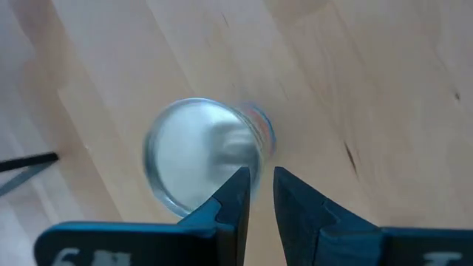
(1) How far would the fingers have to move in a straight line to touch the silver-topped can at <200, 158>?
Solution: 0.042 meters
